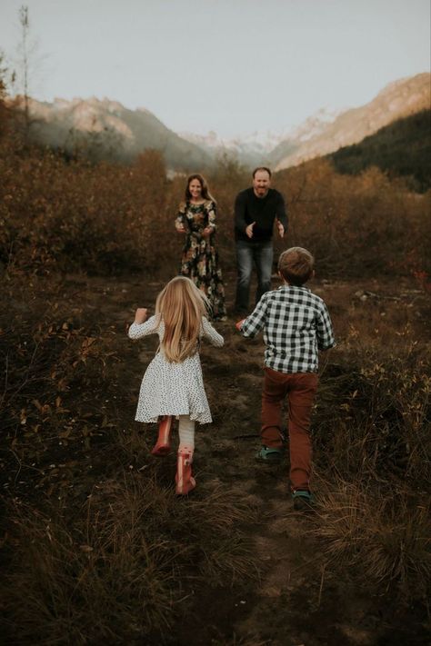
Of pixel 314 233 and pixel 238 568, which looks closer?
pixel 238 568

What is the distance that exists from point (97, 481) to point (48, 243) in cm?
638

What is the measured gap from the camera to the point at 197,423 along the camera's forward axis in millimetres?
4223

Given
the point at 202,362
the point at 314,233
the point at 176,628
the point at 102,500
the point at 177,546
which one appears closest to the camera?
the point at 176,628

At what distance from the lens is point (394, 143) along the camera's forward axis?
69438 millimetres

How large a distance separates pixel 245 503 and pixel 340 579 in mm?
782

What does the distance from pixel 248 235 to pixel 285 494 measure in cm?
376

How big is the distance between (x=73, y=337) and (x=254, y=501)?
240 cm

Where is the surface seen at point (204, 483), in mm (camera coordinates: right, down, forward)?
(-77, 1090, 3307)

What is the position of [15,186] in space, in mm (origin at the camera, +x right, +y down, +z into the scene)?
(-3354, -2282, 8172)

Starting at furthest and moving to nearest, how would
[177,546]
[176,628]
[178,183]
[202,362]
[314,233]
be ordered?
[178,183] → [314,233] → [202,362] → [177,546] → [176,628]

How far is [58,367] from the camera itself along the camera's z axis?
4.57m

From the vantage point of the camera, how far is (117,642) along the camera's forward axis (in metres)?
2.04

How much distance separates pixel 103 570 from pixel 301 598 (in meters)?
0.95

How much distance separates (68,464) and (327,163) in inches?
1243

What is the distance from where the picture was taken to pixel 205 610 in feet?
7.36

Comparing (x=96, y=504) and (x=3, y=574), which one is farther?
(x=96, y=504)

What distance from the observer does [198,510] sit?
113 inches

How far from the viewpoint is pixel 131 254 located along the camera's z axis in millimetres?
9844

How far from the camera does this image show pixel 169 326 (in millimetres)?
3096

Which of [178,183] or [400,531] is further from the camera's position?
[178,183]

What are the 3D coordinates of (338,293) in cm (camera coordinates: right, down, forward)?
(225, -53, 892)

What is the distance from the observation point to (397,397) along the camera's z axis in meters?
4.02
